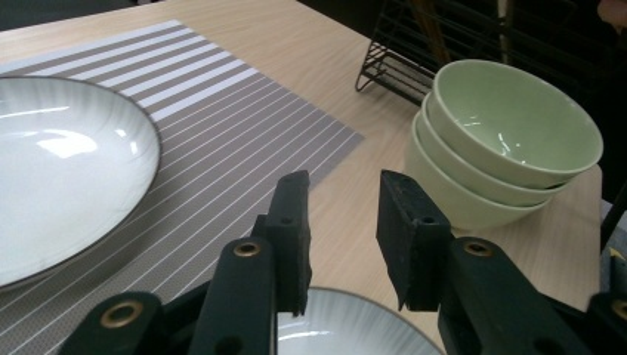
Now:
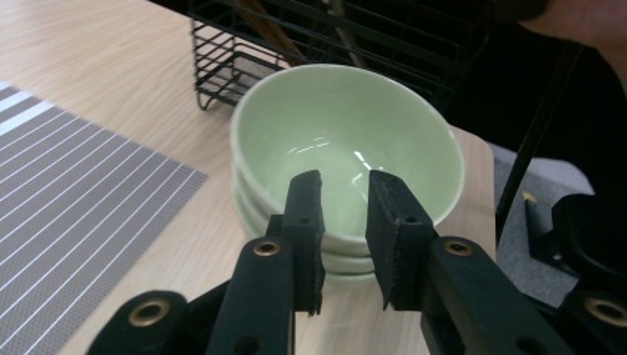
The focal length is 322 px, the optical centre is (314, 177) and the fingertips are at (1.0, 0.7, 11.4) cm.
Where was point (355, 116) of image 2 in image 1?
[505, 102]
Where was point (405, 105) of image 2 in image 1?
[549, 100]
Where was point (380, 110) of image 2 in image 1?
[527, 100]
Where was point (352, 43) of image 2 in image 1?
[508, 46]
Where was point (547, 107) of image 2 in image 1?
out of view
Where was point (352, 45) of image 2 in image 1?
[508, 47]
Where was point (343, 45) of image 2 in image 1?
[499, 47]
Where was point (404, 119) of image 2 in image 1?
[545, 111]
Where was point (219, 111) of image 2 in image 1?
[369, 94]
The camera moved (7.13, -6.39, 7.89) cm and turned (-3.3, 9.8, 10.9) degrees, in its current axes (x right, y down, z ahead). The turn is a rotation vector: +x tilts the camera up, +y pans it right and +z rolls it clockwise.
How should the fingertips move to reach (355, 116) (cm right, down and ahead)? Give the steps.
Match in image 1: (505, 102)
Lens distortion: small
Without the rotation = (505, 102) rotated by (3.3, -9.8, -10.9) degrees = (422, 61)
Parallax in x = 422 - 355 = 67 px
Pixels from centre = 422 - 314 = 108 px
Depth = (focal length * move right - pixels from centre * move ahead) / parallax = (322 * 7.13 - 108 * 7.89) / 67 = (2295.86 - 852.12) / 67 = 1443.74 / 67 = 21.5 cm
Right of the camera = (x - centre x) * depth / focal length = (355 - 314) * 21.5 / 322 = 2.7 cm
Down from the camera = (y - centre y) * depth / focal length = (116 - 177) * 21.5 / 322 = -4.1 cm
From the fingertips = (right, down, depth) - fingertips = (2.7, -4.1, 21.5) - (1.0, 0.7, 11.4) = (1.7, -4.8, 10.1) cm
If I closed now, would that point be between the fingertips? no
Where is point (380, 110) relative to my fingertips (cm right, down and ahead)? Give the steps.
Match in image 1: (527, 100)
Lens distortion: small
Without the rotation = (527, 100) rotated by (3.3, -9.8, -10.9) degrees = (440, 56)
Parallax in x = 440 - 380 = 60 px
Pixels from centre = 440 - 314 = 126 px
Depth = (focal length * move right - pixels from centre * move ahead) / parallax = (322 * 7.13 - 126 * 7.89) / 60 = (2295.86 - 994.14) / 60 = 1301.72 / 60 = 21.7 cm
Right of the camera = (x - centre x) * depth / focal length = (380 - 314) * 21.7 / 322 = 4.4 cm
Down from the camera = (y - centre y) * depth / focal length = (110 - 177) * 21.7 / 322 = -4.5 cm
From the fingertips = (right, down, depth) - fingertips = (4.4, -4.5, 21.7) - (1.0, 0.7, 11.4) = (3.4, -5.2, 10.3) cm
If I closed now, would that point be between the fingertips? no
